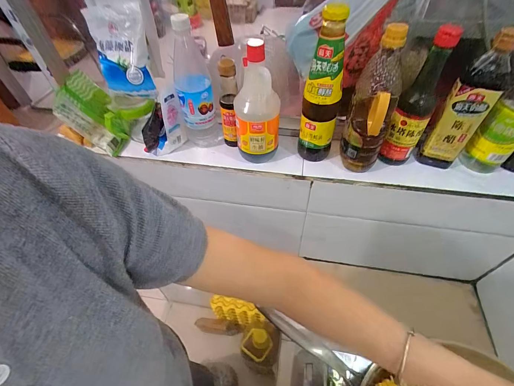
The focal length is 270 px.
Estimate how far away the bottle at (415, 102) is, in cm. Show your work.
Edge pixels: (451, 23), (391, 164)
Actual span ~ 26.4 cm
Span in the image = sqrt((451 - 391)**2 + (164 - 23)**2) = 153 px
Distance from the camera = focal length * actual span / span in the image = 270 * 26.4 / 153 = 46.6 cm
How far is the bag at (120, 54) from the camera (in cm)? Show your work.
Edge pixels: (109, 0), (133, 95)
Actual span ~ 18.6 cm
Span in the image = sqrt((133 - 109)**2 + (95 - 0)**2) = 98 px
Distance from the camera = focal length * actual span / span in the image = 270 * 18.6 / 98 = 51.2 cm
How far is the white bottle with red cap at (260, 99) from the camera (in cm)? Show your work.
Edge pixels: (256, 38), (256, 162)
Actual span ~ 23.1 cm
Span in the image = 162 - 38 = 124 px
Distance from the camera = focal length * actual span / span in the image = 270 * 23.1 / 124 = 50.3 cm
